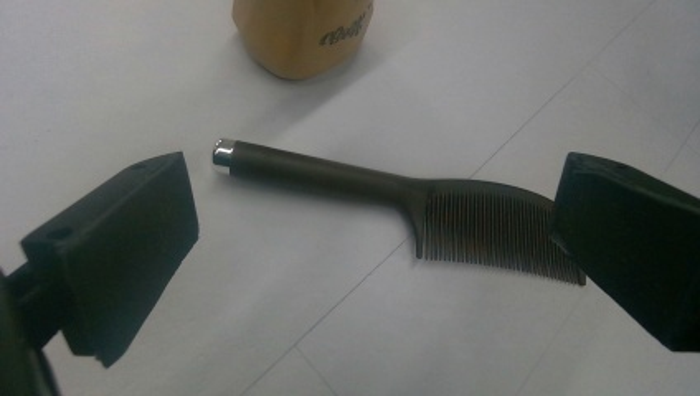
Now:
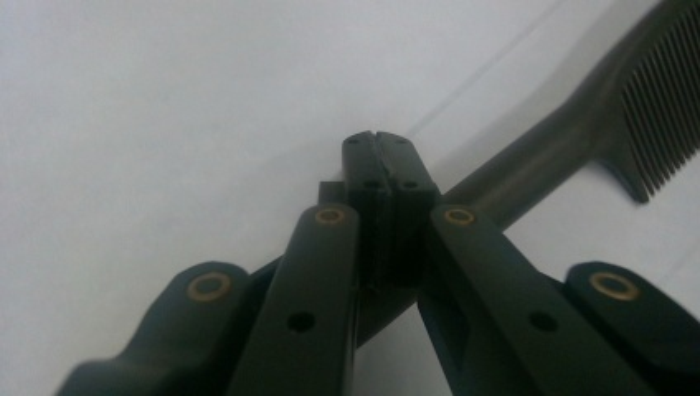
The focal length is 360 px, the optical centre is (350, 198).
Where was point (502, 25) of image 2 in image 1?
[382, 245]
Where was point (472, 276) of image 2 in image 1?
on the gripper
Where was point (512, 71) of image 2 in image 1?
[389, 275]
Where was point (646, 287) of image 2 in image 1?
on the gripper
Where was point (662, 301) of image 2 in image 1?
on the gripper
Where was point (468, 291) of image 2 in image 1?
on the gripper
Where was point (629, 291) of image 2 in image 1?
on the gripper
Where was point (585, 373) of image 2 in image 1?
on the gripper
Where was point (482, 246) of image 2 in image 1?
on the gripper
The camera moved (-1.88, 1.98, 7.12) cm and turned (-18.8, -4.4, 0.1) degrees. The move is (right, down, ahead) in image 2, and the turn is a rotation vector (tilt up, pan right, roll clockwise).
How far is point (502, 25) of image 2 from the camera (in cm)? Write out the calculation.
Same point in image 1: (382, 245)
Lens distortion: small
With the camera's turn undone = (382, 245) rotated by (18.8, 4.4, -0.1) degrees = (411, 125)
Parallax in y = 125 - 25 = 100 px
Pixels from centre = 125 - 198 = -73 px
Depth = (focal length * move down - pixels from centre * move ahead) / parallax = (360 * 1.98 - (-73) * 7.12) / 100 = (712.8 - (-519.76)) / 100 = 1232.56 / 100 = 12.3 cm
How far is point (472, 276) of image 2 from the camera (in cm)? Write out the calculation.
Same point in image 1: it moves with the camera, so can't triangulate
Depth ≈ 6.2 cm
